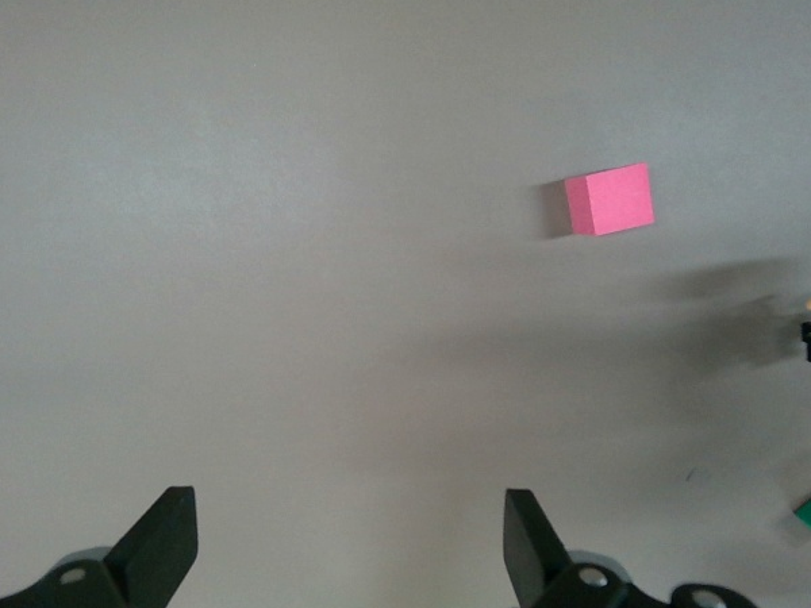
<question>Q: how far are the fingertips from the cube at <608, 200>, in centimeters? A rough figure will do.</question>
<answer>Around 44cm to the cube at <608, 200>.</answer>
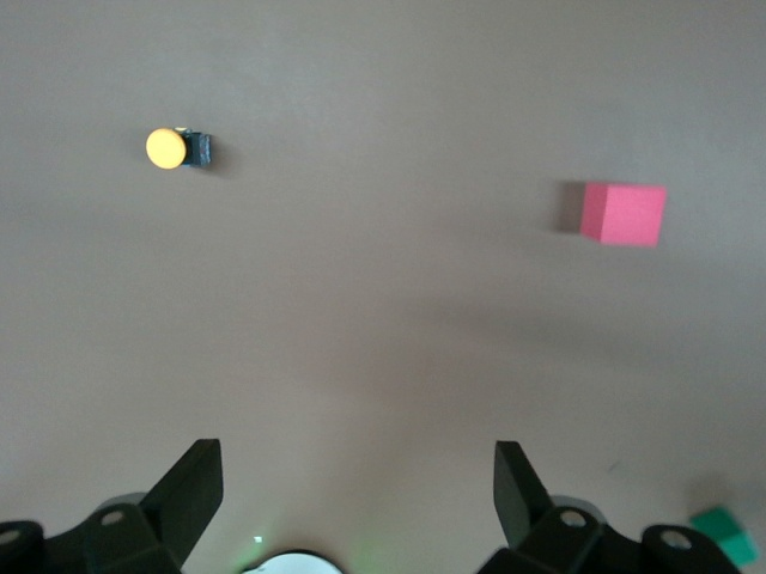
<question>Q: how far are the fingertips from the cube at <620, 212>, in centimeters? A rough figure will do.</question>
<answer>Around 42cm to the cube at <620, 212>.</answer>
